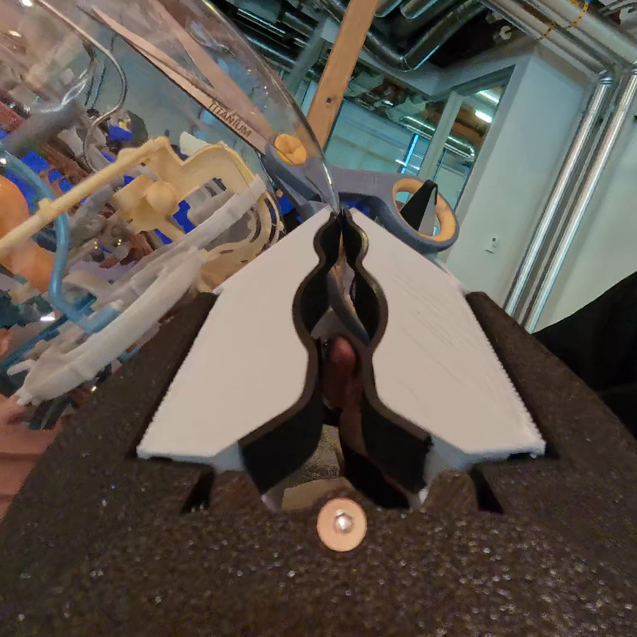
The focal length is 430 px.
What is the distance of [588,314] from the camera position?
39.3cm

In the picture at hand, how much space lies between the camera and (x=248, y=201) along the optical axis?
0.447 feet

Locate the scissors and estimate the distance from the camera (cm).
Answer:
[420,212], 20.0 cm

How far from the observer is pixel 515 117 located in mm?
2870

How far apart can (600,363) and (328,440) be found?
0.251 m

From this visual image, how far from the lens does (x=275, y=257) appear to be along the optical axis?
0.108 meters

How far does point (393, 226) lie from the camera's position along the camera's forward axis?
7.79 inches

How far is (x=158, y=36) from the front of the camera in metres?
0.133

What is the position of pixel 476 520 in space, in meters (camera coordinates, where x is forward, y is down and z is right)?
(0.056, 0.024, 0.020)

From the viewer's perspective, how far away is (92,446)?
0.232ft

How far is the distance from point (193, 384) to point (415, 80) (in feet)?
16.279

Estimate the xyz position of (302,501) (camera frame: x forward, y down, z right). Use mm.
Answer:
(256, 97, -7)

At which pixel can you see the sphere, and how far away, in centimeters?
(2,74), 11.4 centimeters

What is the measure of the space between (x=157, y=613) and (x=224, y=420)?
0.085ft

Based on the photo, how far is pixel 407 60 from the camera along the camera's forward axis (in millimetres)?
3692
